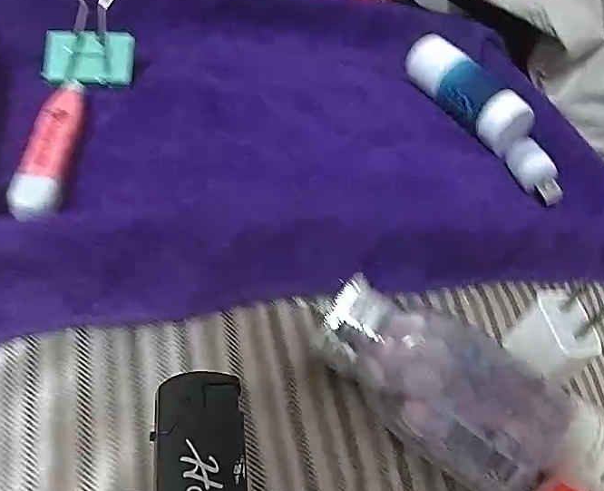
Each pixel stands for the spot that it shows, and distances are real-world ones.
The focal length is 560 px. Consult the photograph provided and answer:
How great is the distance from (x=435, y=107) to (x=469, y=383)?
0.724ft

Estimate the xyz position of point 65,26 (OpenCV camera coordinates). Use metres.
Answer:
(-0.123, -0.129, 0.276)

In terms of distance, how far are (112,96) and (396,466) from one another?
20.5 centimetres

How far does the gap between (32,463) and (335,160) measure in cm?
18.4

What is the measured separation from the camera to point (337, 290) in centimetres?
19.8

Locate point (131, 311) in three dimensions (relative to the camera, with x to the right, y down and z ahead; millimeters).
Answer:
(-53, 20, 167)

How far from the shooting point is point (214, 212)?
6.43 inches

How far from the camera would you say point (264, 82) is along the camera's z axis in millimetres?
295

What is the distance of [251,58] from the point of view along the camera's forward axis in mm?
311

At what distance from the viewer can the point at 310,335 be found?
189mm

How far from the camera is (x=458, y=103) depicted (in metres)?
0.312

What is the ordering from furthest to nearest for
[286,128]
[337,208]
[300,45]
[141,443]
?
[300,45] → [286,128] → [337,208] → [141,443]

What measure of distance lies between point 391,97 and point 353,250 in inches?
6.63

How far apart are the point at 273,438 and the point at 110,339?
60mm

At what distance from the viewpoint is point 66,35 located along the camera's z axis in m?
0.247

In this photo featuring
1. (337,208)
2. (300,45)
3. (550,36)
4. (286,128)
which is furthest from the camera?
(550,36)

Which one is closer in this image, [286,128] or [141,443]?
[141,443]

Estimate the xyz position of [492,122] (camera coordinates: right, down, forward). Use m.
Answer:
(0.108, -0.072, 0.297)

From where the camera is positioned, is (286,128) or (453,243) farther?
(286,128)

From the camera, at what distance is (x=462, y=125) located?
32.0 cm

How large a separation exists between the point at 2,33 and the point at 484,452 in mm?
294

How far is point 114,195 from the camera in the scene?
0.205 metres

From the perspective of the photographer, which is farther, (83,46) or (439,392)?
(83,46)
